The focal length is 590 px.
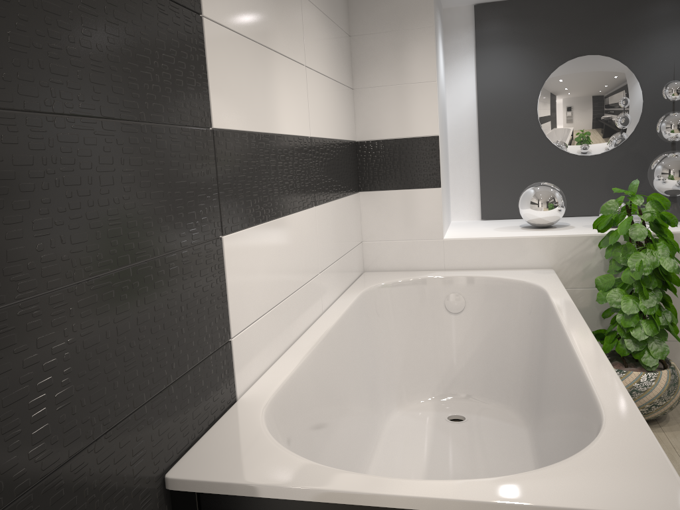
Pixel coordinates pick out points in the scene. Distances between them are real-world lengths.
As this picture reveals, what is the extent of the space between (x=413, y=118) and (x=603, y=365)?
181 centimetres

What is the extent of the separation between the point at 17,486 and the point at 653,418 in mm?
2704

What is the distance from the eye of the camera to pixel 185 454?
1.31m

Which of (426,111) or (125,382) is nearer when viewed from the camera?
(125,382)

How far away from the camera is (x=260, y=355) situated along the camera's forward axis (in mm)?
1783

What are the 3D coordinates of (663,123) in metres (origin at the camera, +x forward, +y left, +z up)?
(3.29, -1.81, 0.63)

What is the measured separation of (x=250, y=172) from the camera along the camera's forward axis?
5.75ft

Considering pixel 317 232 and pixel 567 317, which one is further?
pixel 317 232

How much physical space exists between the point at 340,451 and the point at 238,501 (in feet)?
3.27

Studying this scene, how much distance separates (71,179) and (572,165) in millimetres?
3401

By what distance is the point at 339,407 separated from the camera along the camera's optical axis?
220 centimetres

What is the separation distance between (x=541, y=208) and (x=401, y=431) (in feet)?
4.75

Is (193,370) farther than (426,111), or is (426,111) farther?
(426,111)

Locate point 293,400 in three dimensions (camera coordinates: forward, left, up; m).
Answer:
(1.76, 0.14, -0.49)

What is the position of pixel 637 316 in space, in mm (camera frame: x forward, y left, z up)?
(2655, -1340, -364)

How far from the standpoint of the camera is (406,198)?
10.6ft

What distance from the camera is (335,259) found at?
2.71 metres

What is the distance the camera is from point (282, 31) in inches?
81.9

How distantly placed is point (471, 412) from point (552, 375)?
0.77 m

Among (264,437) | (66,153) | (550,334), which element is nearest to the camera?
(66,153)

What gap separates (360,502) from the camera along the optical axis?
3.68 feet

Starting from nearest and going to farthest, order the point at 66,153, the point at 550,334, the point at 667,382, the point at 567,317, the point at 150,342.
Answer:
the point at 66,153, the point at 150,342, the point at 567,317, the point at 550,334, the point at 667,382

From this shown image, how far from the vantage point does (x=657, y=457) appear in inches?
46.1
